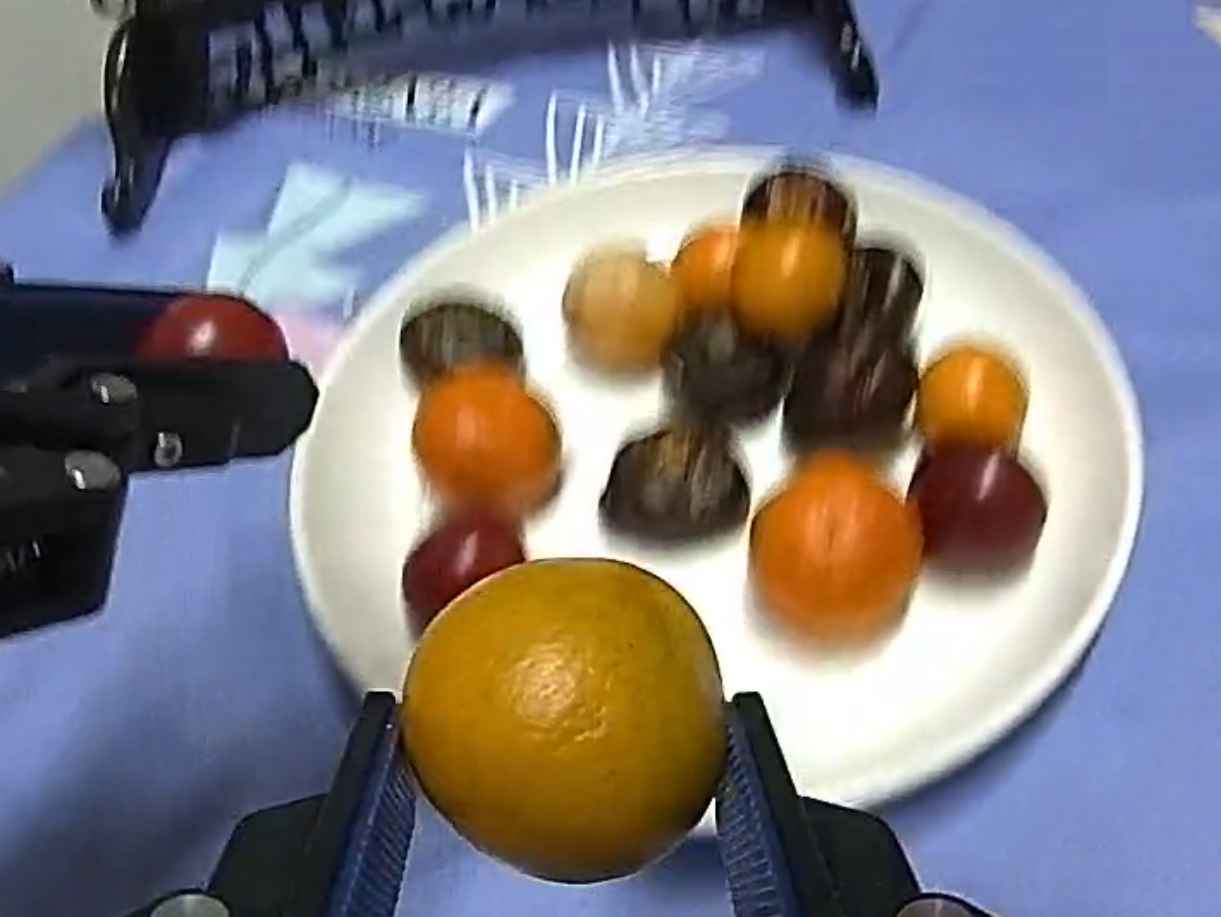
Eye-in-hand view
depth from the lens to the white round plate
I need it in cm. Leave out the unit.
26.4
